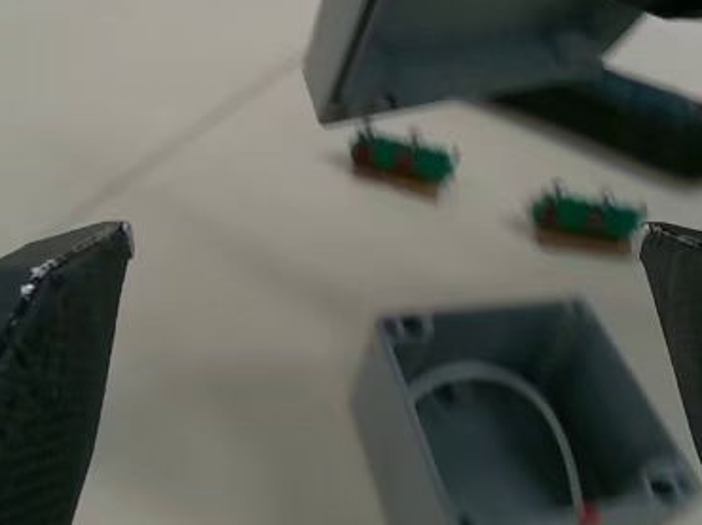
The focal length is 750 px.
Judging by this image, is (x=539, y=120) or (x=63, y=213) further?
(x=539, y=120)

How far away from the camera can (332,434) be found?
242 mm

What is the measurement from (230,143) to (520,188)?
0.446ft

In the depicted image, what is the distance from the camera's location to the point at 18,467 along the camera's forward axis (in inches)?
2.59

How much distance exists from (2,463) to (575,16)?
7.65 inches

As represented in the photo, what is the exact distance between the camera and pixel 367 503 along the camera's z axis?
0.230 meters

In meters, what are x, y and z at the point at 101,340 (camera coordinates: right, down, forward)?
(-0.030, 0.009, 0.088)

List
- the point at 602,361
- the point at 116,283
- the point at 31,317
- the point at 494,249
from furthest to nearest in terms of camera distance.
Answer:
1. the point at 494,249
2. the point at 602,361
3. the point at 116,283
4. the point at 31,317

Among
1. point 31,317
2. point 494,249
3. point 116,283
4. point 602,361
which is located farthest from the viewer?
point 494,249

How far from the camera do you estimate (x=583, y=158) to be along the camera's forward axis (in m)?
0.375

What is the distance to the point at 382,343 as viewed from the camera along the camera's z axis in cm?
22.5

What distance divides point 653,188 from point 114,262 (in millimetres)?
331

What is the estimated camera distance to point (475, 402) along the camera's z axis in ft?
0.837

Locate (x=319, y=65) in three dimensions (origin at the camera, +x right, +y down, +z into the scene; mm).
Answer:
(-8, -53, 195)

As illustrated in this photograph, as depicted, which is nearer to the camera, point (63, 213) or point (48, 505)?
point (48, 505)

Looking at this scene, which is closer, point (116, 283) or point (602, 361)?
point (116, 283)

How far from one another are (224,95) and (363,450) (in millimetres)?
193

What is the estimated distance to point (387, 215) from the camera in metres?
0.321

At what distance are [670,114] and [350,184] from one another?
0.569 feet

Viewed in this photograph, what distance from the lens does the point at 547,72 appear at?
0.222 metres

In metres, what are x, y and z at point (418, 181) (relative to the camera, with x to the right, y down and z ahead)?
(0.030, -0.038, 0.340)

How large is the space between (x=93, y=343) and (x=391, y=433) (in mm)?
150

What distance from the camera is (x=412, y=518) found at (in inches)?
8.47
